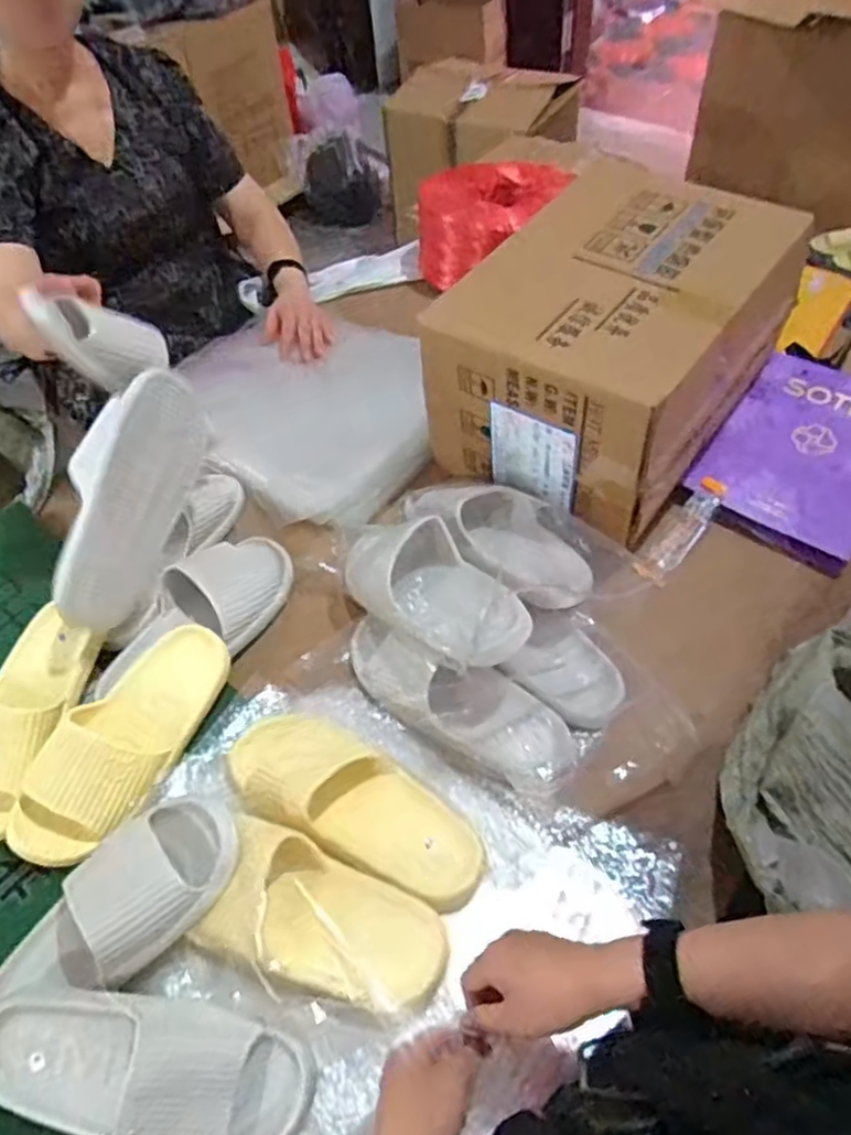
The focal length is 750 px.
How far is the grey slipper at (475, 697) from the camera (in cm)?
77.9
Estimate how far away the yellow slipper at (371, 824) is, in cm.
68.3
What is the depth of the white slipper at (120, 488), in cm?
81.3
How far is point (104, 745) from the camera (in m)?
0.707
